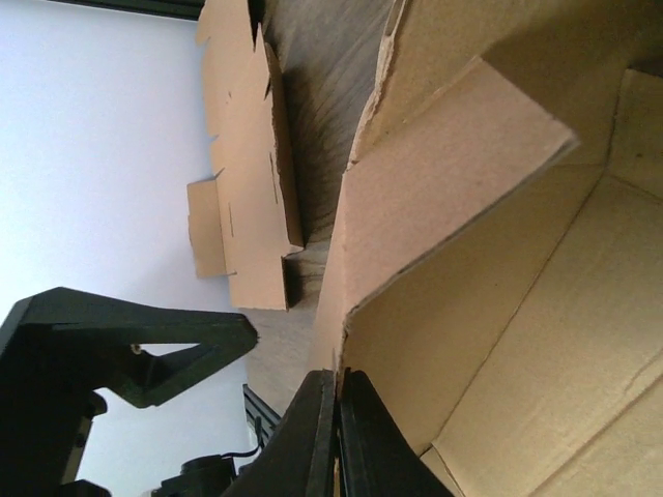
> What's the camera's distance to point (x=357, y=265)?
Approximately 7.8 cm.
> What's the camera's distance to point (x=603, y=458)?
Approximately 14.2 cm.
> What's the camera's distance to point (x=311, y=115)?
Approximately 35.3 cm.
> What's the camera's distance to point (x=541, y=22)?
Approximately 8.6 cm.
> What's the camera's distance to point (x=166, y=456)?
Approximately 69.5 cm.
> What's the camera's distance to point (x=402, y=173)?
Approximately 8.2 cm.
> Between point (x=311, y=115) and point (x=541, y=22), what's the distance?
28.3 cm or so.
